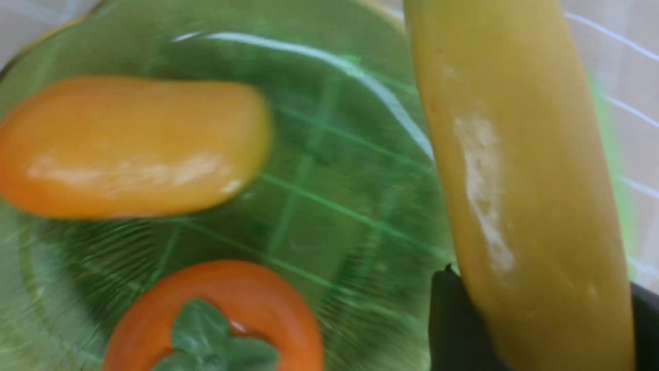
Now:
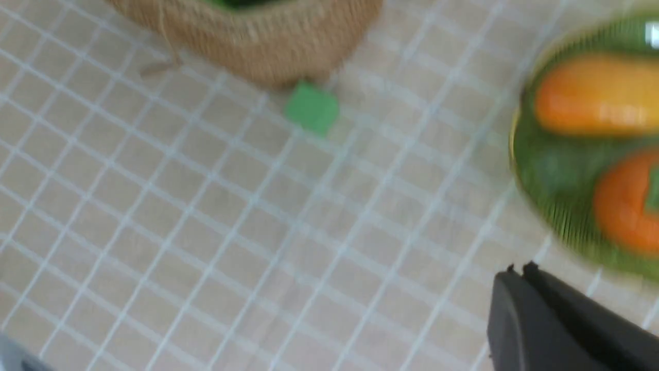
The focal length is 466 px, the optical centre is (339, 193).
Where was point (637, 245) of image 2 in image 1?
out of view
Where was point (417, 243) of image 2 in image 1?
out of view
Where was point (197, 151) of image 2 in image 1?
out of view
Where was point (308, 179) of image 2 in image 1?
out of view
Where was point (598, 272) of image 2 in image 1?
out of view
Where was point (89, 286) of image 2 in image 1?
out of view
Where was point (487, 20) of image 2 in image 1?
out of view
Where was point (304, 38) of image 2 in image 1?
out of view
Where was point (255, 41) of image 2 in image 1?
out of view
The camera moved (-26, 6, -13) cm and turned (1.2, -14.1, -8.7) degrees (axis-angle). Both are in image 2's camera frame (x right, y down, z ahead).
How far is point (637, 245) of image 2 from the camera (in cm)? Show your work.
In image 1: out of view, so can't triangulate
Depth by eye ≈ 32.7 cm
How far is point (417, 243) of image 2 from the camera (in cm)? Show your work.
In image 1: out of view, so can't triangulate
Depth by eye ≈ 40.5 cm
